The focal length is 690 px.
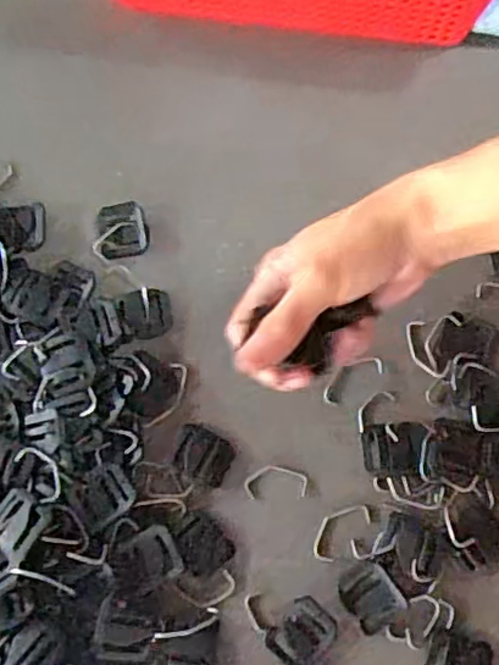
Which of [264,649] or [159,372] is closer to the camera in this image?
[264,649]

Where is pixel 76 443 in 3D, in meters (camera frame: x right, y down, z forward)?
(-0.098, 0.063, 0.394)

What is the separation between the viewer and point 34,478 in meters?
0.39

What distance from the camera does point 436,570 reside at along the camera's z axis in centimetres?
37.9

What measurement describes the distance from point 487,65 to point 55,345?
0.35m

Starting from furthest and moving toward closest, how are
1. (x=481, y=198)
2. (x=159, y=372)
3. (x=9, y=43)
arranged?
(x=9, y=43) → (x=159, y=372) → (x=481, y=198)

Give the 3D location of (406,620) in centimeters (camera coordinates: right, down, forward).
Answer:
(8.6, 15.7, 37.3)

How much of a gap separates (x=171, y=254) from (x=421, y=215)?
0.17 metres

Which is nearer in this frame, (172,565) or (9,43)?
(172,565)

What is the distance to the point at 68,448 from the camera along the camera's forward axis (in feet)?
1.29

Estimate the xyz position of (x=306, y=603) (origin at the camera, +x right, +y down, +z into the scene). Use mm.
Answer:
(31, 148, 376)

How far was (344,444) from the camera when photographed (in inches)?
15.80

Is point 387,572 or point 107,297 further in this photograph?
point 107,297

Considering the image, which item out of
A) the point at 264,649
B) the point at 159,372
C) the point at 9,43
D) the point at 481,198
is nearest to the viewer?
the point at 481,198

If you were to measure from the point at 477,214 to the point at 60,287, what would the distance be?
0.25 metres

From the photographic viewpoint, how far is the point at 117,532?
1.262 feet

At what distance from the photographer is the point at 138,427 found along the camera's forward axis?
1.319ft

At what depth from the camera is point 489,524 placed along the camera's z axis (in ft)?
1.26

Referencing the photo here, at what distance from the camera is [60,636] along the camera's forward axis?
0.36 meters

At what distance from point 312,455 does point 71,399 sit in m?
0.14

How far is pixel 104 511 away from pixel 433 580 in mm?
186

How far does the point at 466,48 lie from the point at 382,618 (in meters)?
0.38

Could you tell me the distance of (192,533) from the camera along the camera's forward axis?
0.39 meters
